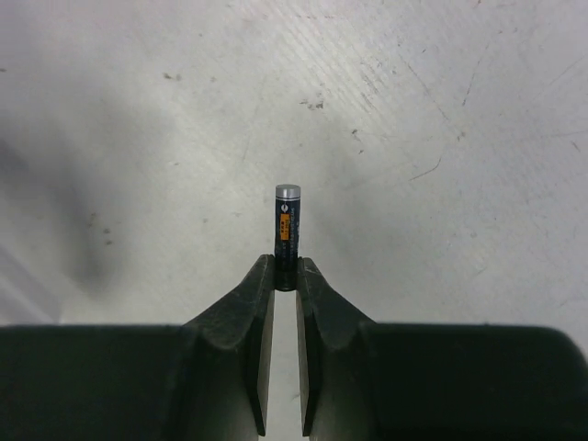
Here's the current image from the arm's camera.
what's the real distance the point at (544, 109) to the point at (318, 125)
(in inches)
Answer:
4.6 in
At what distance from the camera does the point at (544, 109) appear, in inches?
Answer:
7.3 in
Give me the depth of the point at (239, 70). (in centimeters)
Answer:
19.4 cm
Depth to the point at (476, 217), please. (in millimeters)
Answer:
203 mm
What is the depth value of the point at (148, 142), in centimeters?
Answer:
20.8 cm
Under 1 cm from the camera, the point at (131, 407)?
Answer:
no
